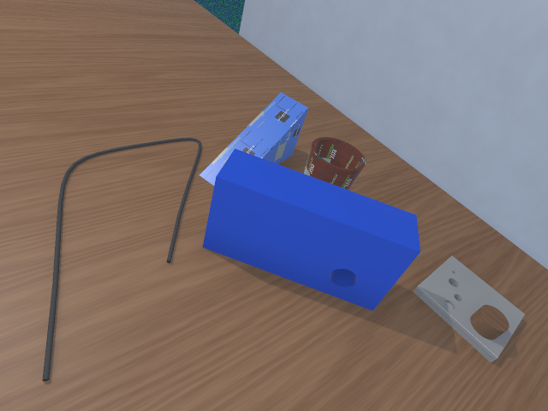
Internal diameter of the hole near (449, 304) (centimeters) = 1 cm
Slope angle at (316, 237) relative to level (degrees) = 90 degrees
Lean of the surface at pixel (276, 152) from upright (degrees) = 0 degrees
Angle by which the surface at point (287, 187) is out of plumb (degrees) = 90 degrees
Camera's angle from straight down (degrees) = 50 degrees
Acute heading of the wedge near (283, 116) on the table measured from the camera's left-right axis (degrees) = 54 degrees
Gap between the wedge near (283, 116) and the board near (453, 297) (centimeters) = 23 cm
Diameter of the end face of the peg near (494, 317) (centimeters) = 3 cm
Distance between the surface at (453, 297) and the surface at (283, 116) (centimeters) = 29 cm
